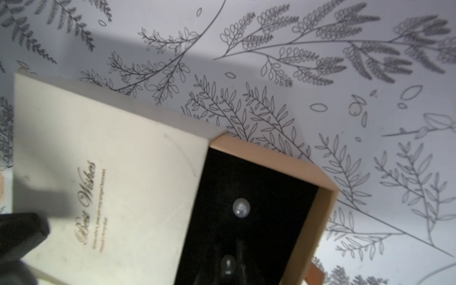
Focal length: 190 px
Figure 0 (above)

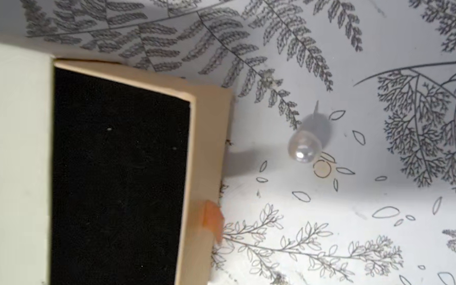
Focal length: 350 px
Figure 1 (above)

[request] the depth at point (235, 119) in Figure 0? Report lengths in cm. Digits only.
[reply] 10.3
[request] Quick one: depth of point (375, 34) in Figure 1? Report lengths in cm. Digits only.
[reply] 12.2
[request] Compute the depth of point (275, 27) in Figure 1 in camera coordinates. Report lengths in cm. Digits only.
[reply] 13.4
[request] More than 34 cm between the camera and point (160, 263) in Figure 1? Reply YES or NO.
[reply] NO
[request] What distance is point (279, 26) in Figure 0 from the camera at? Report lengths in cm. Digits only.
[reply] 9.2
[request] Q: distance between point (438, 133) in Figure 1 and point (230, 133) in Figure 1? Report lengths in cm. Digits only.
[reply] 8.4
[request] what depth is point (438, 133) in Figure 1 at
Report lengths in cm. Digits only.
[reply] 12.0
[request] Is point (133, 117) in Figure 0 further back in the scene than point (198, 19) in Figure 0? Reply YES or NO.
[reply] NO
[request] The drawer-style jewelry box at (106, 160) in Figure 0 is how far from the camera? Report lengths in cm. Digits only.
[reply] 8.0
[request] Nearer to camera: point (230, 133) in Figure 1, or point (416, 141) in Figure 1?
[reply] point (416, 141) in Figure 1
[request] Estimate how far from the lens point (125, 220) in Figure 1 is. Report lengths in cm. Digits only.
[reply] 14.0
